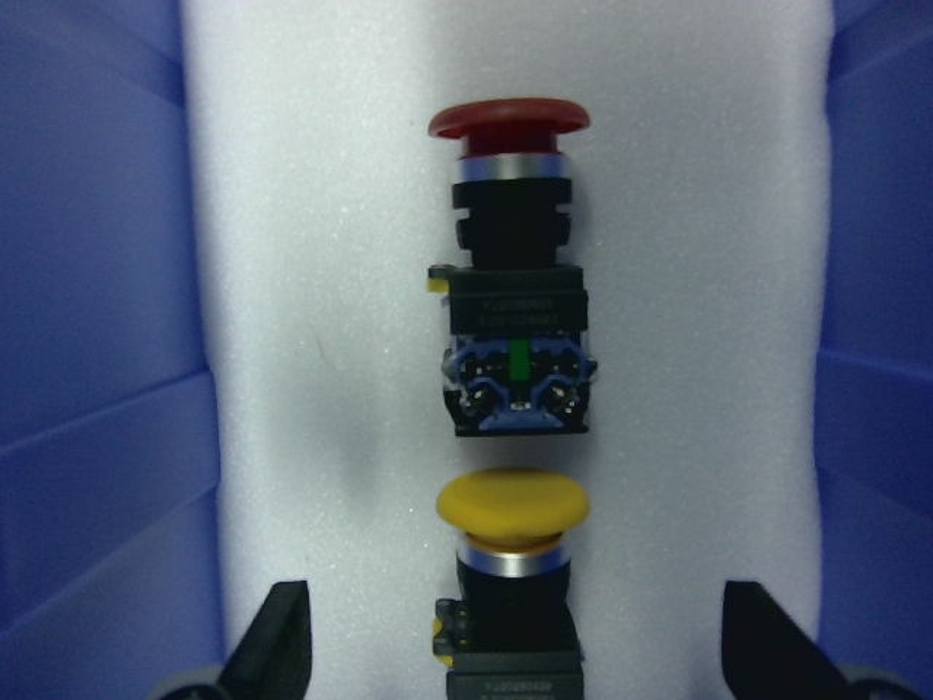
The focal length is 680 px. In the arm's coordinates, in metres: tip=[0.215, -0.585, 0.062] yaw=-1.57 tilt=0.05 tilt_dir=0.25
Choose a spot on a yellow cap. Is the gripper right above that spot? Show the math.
Yellow cap: at (516, 506)
Where the gripper would land: (522, 590)
Offset right in the picture ≈ -0.001 m
Offset up in the picture ≈ 0.020 m
Picture right, in the arm's axes = (cos(yaw), sin(yaw)) = (cos(-1.57), sin(-1.57)) = (0.001, -1.000)
Picture up, in the arm's axes = (-sin(yaw), cos(yaw)) = (1.000, 0.001)
Move = offset right * picture right + offset up * picture up = -0.001 * (0.001, -1.000) + 0.020 * (1.000, 0.001) = (0.020, 0.001) m
Goal = tip + move = (0.215, -0.585) + (0.020, 0.001) = (0.235, -0.584) m
Length of the move = sqrt(0.020^2 + 0.001^2) = 0.02002 m
Lined up (within 0.02 m)? 0.02002 >= 0.02, so no
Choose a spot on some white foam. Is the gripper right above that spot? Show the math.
White foam: at (325, 218)
Where the gripper would land: (522, 590)
Offset right in the picture ≈ -0.050 m
Offset up in the picture ≈ 0.094 m
Picture right, in the arm's axes = (cos(yaw), sin(yaw)) = (cos(-1.57), sin(-1.57)) = (0.001, -1.000)
Picture up, in the arm's axes = (-sin(yaw), cos(yaw)) = (1.000, 0.001)
Move = offset right * picture right + offset up * picture up = -0.050 * (0.001, -1.000) + 0.094 * (1.000, 0.001) = (0.094, 0.050) m
Goal = tip + move = (0.215, -0.585) + (0.094, 0.050) = (0.309, -0.535) m
Length of the move = sqrt(0.094^2 + 0.050^2) = 0.106 m
Lined up (within 0.02 m)? 0.106 >= 0.02, so no
